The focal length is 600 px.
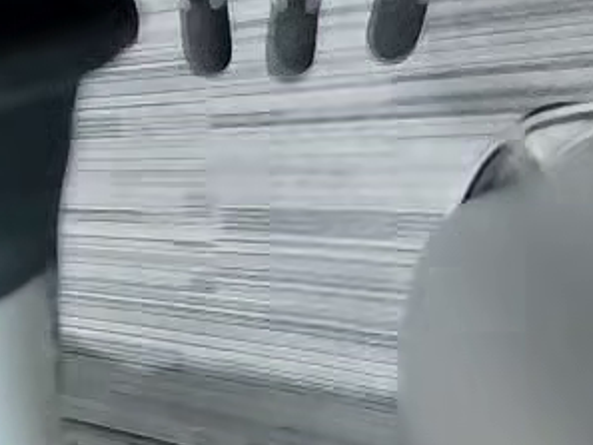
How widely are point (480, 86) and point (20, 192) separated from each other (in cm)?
59.6

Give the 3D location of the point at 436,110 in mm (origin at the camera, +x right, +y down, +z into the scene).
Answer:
(144, -117, 633)

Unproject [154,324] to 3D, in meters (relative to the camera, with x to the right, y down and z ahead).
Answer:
(-0.196, 0.140, 0.828)

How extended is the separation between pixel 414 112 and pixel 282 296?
0.881ft

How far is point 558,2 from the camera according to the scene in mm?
569

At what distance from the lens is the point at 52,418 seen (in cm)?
9.8

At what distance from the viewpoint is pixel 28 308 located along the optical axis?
0.083m

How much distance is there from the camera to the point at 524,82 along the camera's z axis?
0.594 meters

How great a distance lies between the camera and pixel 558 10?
57.0 cm

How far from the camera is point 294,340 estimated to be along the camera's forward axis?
2.457 feet

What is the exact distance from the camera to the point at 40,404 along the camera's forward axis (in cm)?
9.3

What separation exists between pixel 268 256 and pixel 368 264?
12.3cm

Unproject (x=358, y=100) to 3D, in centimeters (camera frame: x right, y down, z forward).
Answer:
(6.7, -13.4, 66.0)

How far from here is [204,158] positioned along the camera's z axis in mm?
753

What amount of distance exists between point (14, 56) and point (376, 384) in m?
0.699

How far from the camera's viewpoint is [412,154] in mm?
654

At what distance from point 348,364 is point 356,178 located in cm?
22.2
